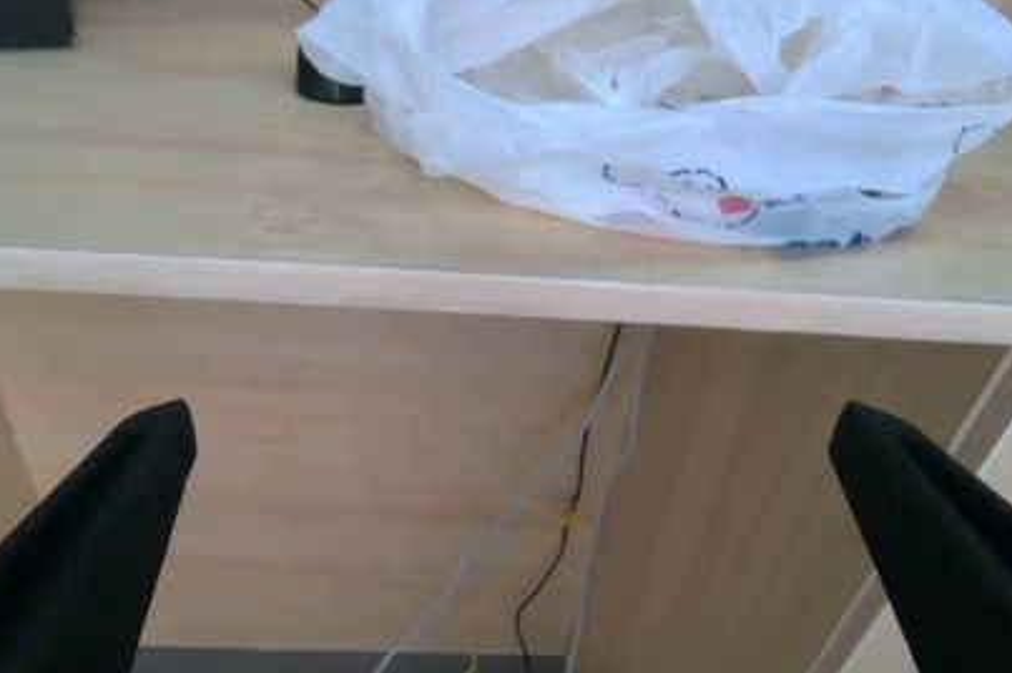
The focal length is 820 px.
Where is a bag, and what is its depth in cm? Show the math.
Pixel: (757, 119)
Opposite edges: (372, 119), (1010, 119)
Span in the image = 1010 − 372 = 638 px
Physical span ≈ 29.0 cm
Depth = focal length × physical span / span in the image = 820 × 29.0 / 638 = 37.3 cm
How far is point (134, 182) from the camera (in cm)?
37.0
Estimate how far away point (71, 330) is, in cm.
88.3
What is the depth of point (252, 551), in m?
1.121
